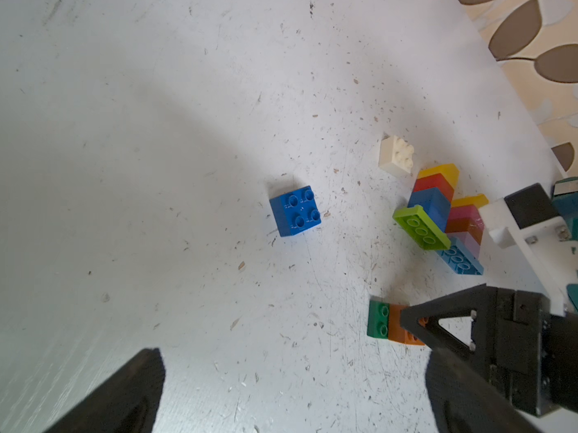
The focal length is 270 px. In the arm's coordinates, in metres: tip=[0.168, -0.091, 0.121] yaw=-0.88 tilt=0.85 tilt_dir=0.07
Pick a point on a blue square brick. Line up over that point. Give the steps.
Blue square brick: at (294, 211)
Where the gripper would land: (203, 314)
Error right in the picture ≈ 0.061 m
Error up in the picture ≈ 0.071 m
Picture right, in the arm's axes = (cos(yaw), sin(yaw)) = (cos(-0.88), sin(-0.88)) = (0.637, -0.771)
Picture up, in the arm's axes = (-sin(yaw), cos(yaw)) = (0.771, 0.637)
Move = error right × picture right + error up × picture up = 0.061 × (0.637, -0.771) + 0.071 × (0.771, 0.637) = (0.094, -0.002) m
Goal = tip + move = (0.168, -0.091) + (0.094, -0.002) = (0.262, -0.093) m
Distance to move = √(0.094² + (-0.002)²) = 0.094 m
Lined up already (within 0.02 m)? 0.094 ≥ 0.02, so no
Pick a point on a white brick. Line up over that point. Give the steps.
White brick: at (397, 154)
Where the gripper would land: (203, 314)
Error right in the picture ≈ 0.187 m
Error up in the picture ≈ 0.140 m
Picture right, in the arm's axes = (cos(yaw), sin(yaw)) = (cos(-0.88), sin(-0.88)) = (0.637, -0.771)
Picture up, in the arm's axes = (-sin(yaw), cos(yaw)) = (0.771, 0.637)
Move = error right × picture right + error up × picture up = 0.187 × (0.637, -0.771) + 0.140 × (0.771, 0.637) = (0.227, -0.055) m
Goal = tip + move = (0.168, -0.091) + (0.227, -0.055) = (0.395, -0.146) m
Distance to move = √(0.227² + (-0.055)²) = 0.234 m
Lined up already (within 0.02 m)? 0.234 ≥ 0.02, so no
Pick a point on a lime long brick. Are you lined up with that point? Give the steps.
Lime long brick: at (419, 227)
Where the gripper would land: (203, 314)
Error right in the picture ≈ 0.221 m
Error up in the picture ≈ 0.069 m
Picture right, in the arm's axes = (cos(yaw), sin(yaw)) = (cos(-0.88), sin(-0.88)) = (0.637, -0.771)
Picture up, in the arm's axes = (-sin(yaw), cos(yaw)) = (0.771, 0.637)
Move = error right × picture right + error up × picture up = 0.221 × (0.637, -0.771) + 0.069 × (0.771, 0.637) = (0.194, -0.126) m
Goal = tip + move = (0.168, -0.091) + (0.194, -0.126) = (0.362, -0.217) m
Distance to move = √(0.194² + (-0.126)²) = 0.231 m
Lined up (within 0.02 m)? 0.231 ≥ 0.02, so no
